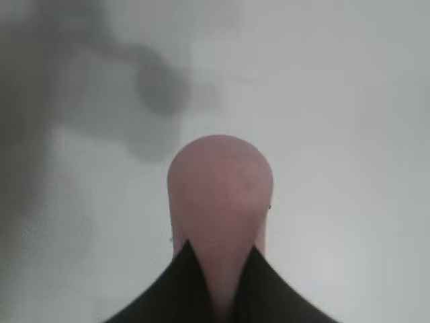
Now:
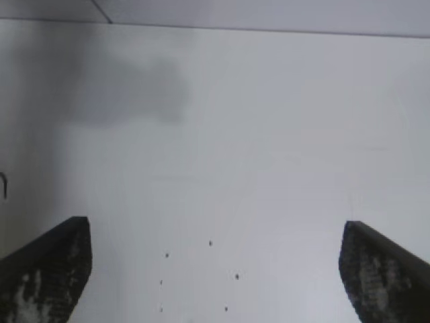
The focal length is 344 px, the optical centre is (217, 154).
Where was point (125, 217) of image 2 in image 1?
[132, 113]
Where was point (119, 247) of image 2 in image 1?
[123, 151]
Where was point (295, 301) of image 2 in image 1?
[343, 236]
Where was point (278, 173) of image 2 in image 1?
[337, 73]
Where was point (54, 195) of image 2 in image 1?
[40, 76]
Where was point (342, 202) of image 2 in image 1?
[416, 116]
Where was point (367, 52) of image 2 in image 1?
out of view
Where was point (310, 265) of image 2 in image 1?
[366, 193]
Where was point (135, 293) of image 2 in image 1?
[140, 210]
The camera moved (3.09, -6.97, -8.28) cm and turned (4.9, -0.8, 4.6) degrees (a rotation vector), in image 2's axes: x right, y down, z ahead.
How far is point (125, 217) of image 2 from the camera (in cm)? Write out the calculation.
In image 1: (132, 113)
Lens distortion: small
Without the rotation = (132, 113) rotated by (-4.9, 0.8, -4.6) degrees = (136, 149)
Shift in y = 149 − 217 = -68 px
Pixels from centre = 149 − 154 = -5 px
Depth = (focal length × move down − pixels from centre × move ahead) ÷ shift = (344 × (-6.97) − (-5) × (-8.28)) ÷ (-68) = (-2397.68 − 41.4) ÷ (-68) = -2439.08 ÷ (-68) = 35.9 cm
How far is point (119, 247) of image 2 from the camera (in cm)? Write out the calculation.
In image 1: (123, 151)
Lens distortion: small
Without the rotation = (123, 151) rotated by (-4.9, 0.8, -4.6) degrees = (129, 188)
Shift in y = 188 − 247 = -59 px
Pixels from centre = 188 − 154 = 34 px
Depth = (focal length × move down − pixels from centre × move ahead) ÷ shift = (344 × (-6.97) − 34 × (-8.28)) ÷ (-59) = (-2397.68 − (-281.52)) ÷ (-59) = -2116.16 ÷ (-59) = 35.9 cm
